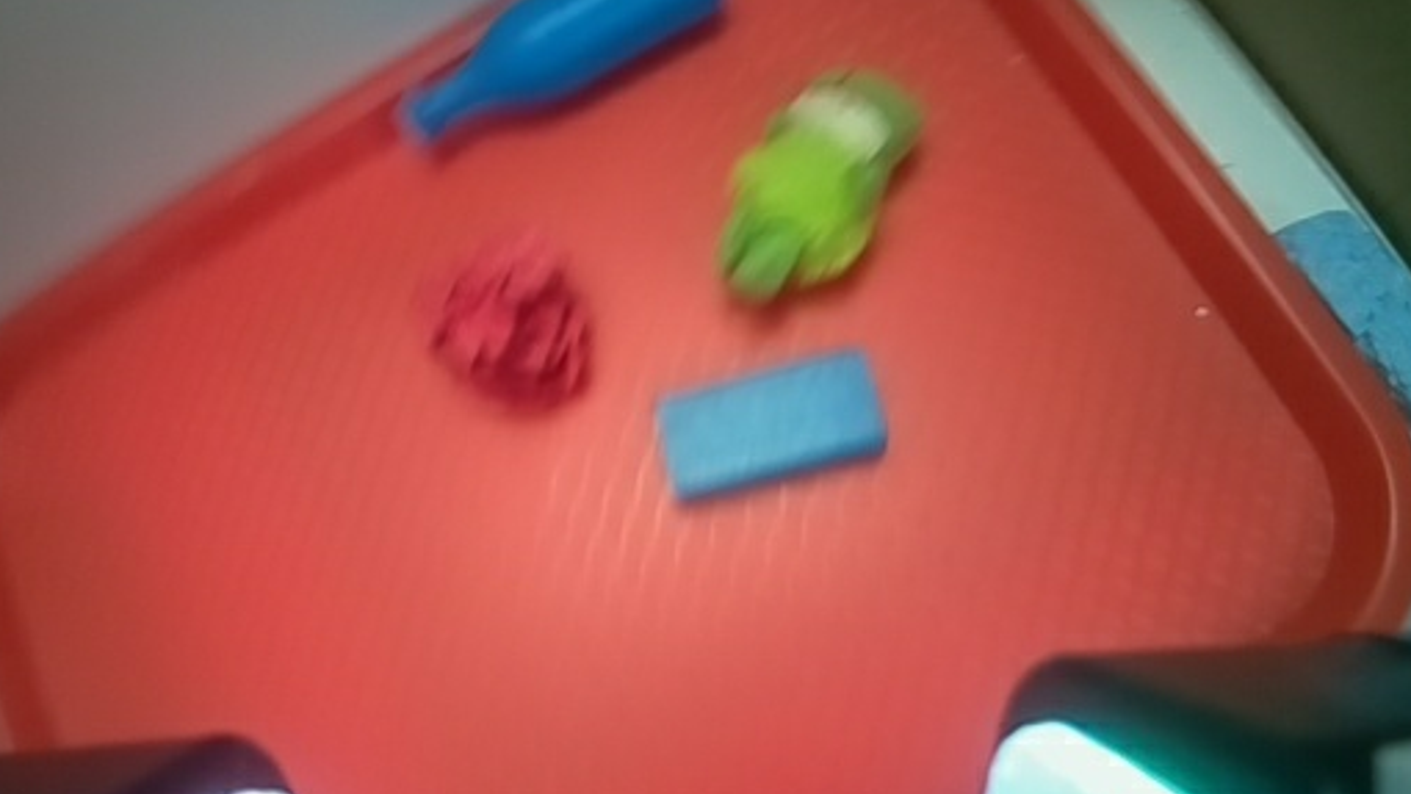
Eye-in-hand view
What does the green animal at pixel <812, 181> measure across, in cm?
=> The green animal at pixel <812, 181>: about 4.1 cm.
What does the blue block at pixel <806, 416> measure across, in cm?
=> The blue block at pixel <806, 416>: about 3.0 cm.
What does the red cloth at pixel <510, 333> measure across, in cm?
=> The red cloth at pixel <510, 333>: about 4.4 cm.
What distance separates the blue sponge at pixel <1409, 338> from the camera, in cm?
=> It's about 23.9 cm away.
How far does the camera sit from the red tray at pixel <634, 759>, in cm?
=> Estimated at 26.1 cm.
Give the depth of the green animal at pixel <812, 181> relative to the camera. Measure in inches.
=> It's roughly 9.9 in from the lens.
